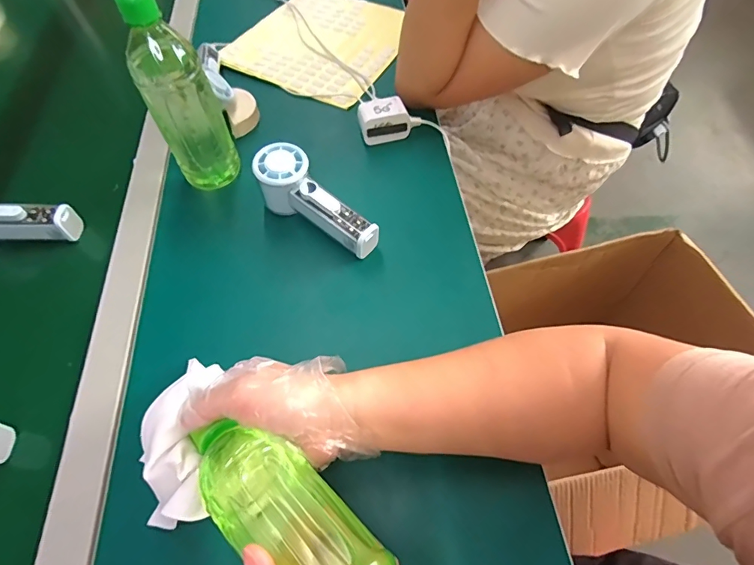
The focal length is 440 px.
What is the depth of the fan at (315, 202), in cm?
47.7
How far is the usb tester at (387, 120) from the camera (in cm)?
55.0
